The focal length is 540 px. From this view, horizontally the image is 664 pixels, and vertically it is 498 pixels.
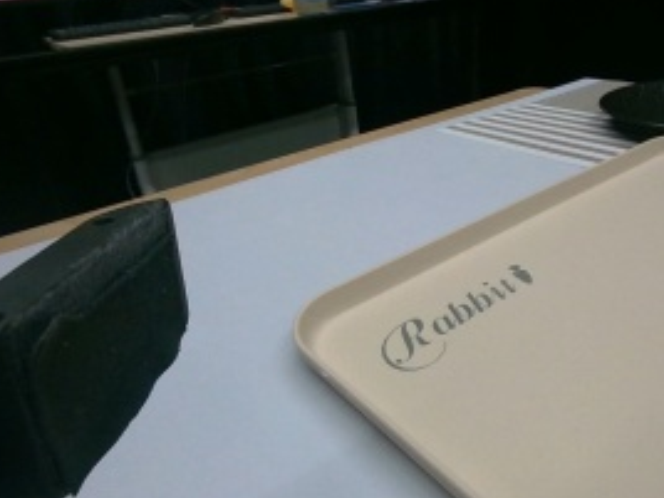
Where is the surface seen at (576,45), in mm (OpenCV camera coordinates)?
(492, -411, 1020)

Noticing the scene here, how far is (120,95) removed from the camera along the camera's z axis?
161.5 cm

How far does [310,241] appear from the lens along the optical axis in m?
0.365

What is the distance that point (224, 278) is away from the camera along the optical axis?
13.16 inches

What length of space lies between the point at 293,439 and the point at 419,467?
5.1 cm

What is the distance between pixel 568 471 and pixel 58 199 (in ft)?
5.748

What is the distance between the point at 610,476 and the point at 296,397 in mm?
125

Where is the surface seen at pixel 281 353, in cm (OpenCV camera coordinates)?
(-2.3, 4.9, 26.1)

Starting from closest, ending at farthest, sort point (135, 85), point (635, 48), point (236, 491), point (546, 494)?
1. point (546, 494)
2. point (236, 491)
3. point (635, 48)
4. point (135, 85)

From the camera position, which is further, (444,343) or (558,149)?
(558,149)

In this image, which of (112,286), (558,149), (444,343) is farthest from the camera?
(558,149)

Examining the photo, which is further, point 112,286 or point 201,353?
point 201,353

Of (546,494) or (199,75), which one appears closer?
(546,494)

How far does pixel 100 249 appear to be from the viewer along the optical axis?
0.079 metres

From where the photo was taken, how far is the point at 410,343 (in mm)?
246

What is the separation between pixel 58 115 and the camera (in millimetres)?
1618

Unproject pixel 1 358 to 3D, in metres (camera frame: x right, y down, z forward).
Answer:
(-0.035, 0.012, 0.062)

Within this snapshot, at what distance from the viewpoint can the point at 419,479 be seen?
0.183 metres

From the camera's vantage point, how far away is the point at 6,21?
1700 mm

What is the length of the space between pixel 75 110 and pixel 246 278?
152.5cm

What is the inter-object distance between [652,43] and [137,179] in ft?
4.753

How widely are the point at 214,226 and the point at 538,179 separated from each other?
0.252 meters

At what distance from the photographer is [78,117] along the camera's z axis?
1643 millimetres
